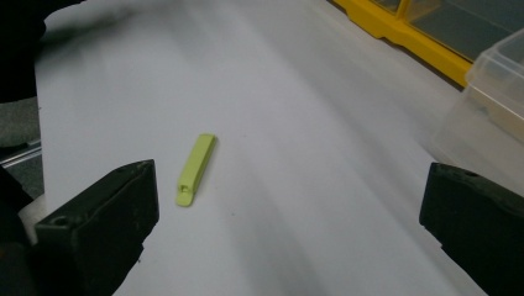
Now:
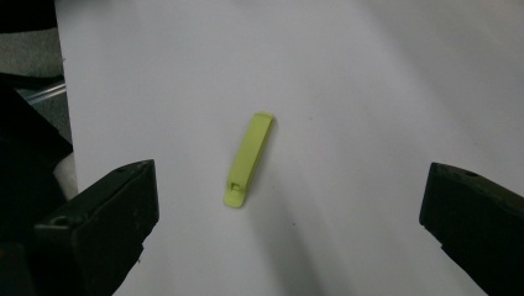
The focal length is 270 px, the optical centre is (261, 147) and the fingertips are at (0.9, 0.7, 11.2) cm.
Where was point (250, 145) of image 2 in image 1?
[196, 155]
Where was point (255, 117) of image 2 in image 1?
[199, 137]
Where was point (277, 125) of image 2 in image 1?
[218, 142]
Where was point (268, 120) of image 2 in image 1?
[210, 137]
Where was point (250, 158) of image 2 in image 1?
[195, 165]
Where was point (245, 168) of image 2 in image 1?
[191, 174]
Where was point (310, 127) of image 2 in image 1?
[246, 142]
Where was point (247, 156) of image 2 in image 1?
[193, 164]
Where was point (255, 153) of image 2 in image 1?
[200, 162]
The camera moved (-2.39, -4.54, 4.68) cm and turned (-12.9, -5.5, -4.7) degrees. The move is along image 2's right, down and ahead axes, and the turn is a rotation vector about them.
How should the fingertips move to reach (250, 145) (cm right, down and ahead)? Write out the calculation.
In image 1: (196, 155)
Lens distortion: small
Corrected for the turn = (196, 155) rotated by (12.9, 5.5, 4.7) degrees = (224, 90)
Shift in y = 90 - 145 = -55 px
Pixels from centre = 90 - 147 = -57 px
Depth = (focal length · move down - pixels from centre · move ahead) / shift = (270 · (-4.54) - (-57) · 4.68) / (-55) = (-1225.8 - (-266.76)) / (-55) = -959.04 / (-55) = 17.4 cm
Right of the camera = (x - centre x) · depth / focal length = (250 - 261) · 17.4 / 270 = -0.7 cm
Down from the camera = (y - centre y) · depth / focal length = (145 - 147) · 17.4 / 270 = -0.1 cm
Offset = (right, down, depth) - fingertips = (-0.7, -0.1, 17.4) - (0.9, 0.7, 11.2) = (-1.6, -0.8, 6.2) cm
Between the fingers? no
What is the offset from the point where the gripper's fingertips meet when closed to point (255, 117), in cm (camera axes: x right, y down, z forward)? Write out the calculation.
In image 1: (199, 137)
Lens distortion: small
Corrected for the turn = (199, 137) rotated by (12.9, 5.5, 4.7) degrees = (228, 71)
Shift in y = 71 - 117 = -46 px
Pixels from centre = 71 - 147 = -76 px
Depth = (focal length · move down - pixels from centre · move ahead) / shift = (270 · (-4.54) - (-76) · 4.68) / (-46) = (-1225.8 - (-355.68)) / (-46) = -870.12 / (-46) = 18.9 cm
Right of the camera = (x - centre x) · depth / focal length = (255 - 261) · 18.9 / 270 = -0.4 cm
Down from the camera = (y - centre y) · depth / focal length = (117 - 147) · 18.9 / 270 = -2.1 cm
Offset = (right, down, depth) - fingertips = (-0.4, -2.1, 18.9) - (0.9, 0.7, 11.2) = (-1.3, -2.8, 7.7) cm
Between the fingers? no
